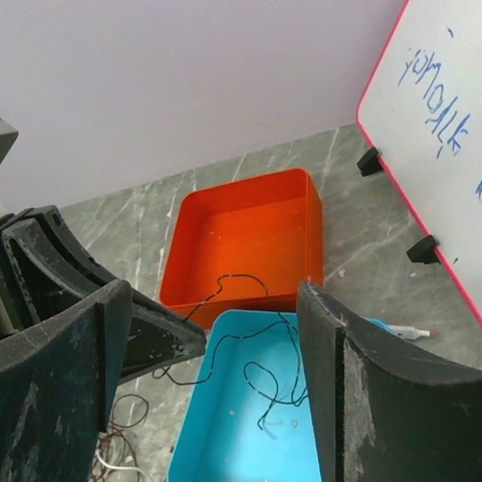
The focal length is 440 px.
Measured from the camera, the farther of the orange bin seen at (249, 220) and the blue tray seen at (226, 451) is the orange bin.
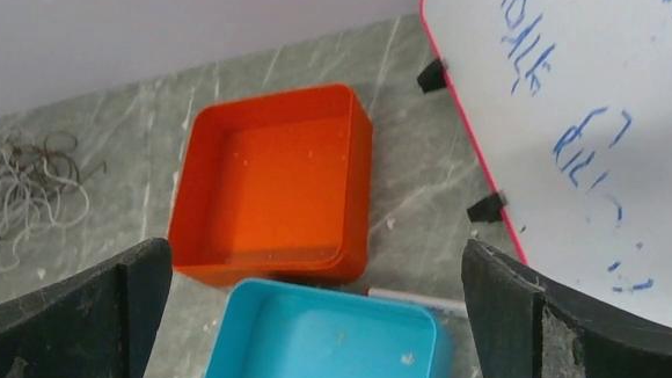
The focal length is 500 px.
Measured from the camera, the farther of the orange bin seen at (272, 198) and the whiteboard seen at (620, 24) is the orange bin.
